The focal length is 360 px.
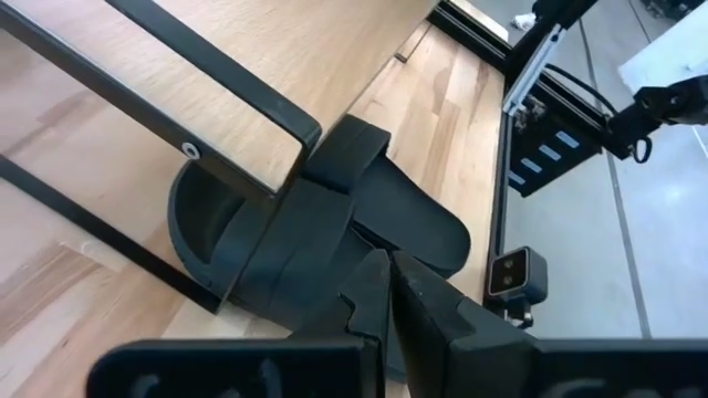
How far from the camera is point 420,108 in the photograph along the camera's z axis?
1.501 feet

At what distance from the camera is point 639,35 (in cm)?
454.8

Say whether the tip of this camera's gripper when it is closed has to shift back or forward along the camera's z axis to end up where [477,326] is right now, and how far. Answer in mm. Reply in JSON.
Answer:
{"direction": "back", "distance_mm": 48}

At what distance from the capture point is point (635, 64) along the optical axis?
3.518 m

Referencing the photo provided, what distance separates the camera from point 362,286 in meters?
0.079

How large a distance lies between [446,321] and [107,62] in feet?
0.455

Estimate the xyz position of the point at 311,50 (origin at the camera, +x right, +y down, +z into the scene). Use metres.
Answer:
(-0.023, -0.079, 0.184)

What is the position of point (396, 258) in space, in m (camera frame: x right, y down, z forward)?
(0.011, 0.015, 0.099)

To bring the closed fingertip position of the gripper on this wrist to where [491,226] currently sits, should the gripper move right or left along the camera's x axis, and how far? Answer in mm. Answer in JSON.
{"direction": "right", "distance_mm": 142}

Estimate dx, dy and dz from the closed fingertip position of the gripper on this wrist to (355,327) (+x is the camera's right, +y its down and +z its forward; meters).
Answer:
(-0.010, 0.002, -0.049)

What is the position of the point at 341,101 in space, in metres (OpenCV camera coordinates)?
(-0.008, -0.050, 0.175)

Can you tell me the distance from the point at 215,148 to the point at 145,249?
14.8 centimetres

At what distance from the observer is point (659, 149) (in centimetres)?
306.6

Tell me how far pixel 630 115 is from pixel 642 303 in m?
1.741

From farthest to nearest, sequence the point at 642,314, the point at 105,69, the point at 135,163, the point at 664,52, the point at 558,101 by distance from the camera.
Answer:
the point at 664,52 → the point at 642,314 → the point at 558,101 → the point at 135,163 → the point at 105,69

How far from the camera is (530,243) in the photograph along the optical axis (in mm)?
1715

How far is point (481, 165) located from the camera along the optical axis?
1.494 feet

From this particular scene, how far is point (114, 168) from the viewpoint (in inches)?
9.92

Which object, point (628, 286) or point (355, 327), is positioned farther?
point (628, 286)

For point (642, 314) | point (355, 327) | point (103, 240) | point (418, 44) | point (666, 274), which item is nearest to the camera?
point (355, 327)

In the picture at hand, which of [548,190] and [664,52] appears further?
[664,52]

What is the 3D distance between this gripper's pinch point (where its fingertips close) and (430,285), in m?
0.031

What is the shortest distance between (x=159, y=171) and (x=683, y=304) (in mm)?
2729

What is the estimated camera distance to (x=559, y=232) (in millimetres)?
1861

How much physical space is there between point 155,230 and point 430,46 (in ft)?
1.560

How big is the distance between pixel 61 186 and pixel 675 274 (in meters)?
2.896

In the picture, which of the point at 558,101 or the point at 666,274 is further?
the point at 666,274
